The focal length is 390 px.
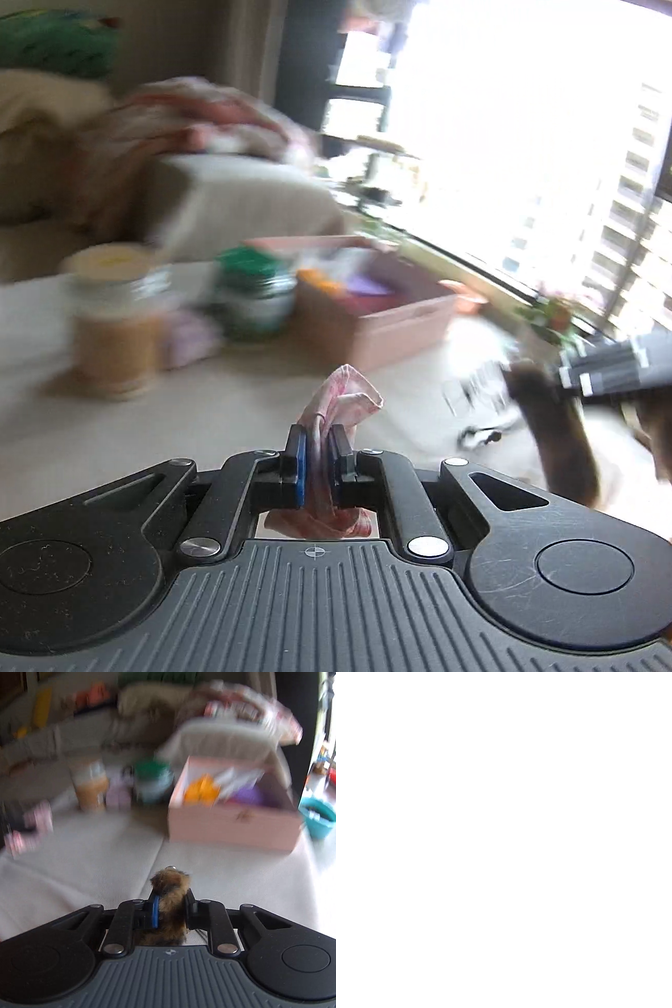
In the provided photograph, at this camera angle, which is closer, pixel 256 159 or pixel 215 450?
pixel 215 450

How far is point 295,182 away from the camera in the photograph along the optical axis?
1.773 ft

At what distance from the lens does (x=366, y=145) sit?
2.301m

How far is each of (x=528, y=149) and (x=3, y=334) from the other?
105.48 inches

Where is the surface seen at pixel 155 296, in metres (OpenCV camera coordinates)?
(-0.126, -0.028, 0.250)

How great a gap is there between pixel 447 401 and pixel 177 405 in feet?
0.843

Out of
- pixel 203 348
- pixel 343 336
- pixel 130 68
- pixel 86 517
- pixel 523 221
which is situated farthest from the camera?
pixel 523 221

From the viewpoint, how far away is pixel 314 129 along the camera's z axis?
1.114 metres

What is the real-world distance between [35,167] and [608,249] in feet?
8.722

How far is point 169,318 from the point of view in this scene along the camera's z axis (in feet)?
0.983

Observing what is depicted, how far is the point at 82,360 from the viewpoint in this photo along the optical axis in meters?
0.239

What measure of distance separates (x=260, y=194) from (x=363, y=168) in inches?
101.40

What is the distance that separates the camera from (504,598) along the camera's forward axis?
4.4 cm

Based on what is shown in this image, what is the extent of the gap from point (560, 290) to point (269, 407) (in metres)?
1.793

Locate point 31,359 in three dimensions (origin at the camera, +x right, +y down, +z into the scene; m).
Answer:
(-0.265, 0.020, 0.262)

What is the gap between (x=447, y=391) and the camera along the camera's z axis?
0.395 m

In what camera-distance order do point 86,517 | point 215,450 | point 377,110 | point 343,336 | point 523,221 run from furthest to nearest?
1. point 377,110
2. point 523,221
3. point 343,336
4. point 215,450
5. point 86,517

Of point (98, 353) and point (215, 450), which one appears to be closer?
point (98, 353)

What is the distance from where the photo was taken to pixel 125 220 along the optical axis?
2.094ft

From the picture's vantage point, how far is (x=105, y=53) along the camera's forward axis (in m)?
0.629

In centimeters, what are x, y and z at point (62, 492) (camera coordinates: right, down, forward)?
(-16.7, 9.7, 18.0)

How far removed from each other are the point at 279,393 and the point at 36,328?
0.254 m

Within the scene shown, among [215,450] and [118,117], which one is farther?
[118,117]
